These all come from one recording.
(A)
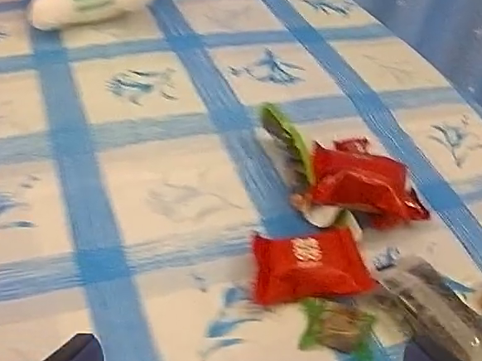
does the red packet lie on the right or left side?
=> Right.
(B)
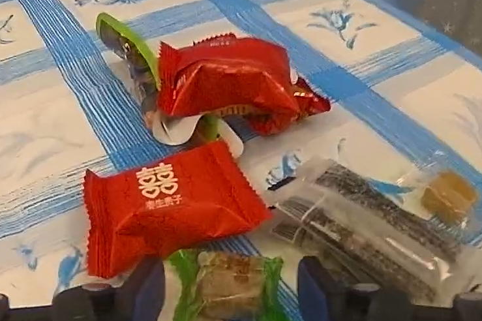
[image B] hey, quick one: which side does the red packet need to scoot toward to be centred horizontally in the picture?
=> Right.
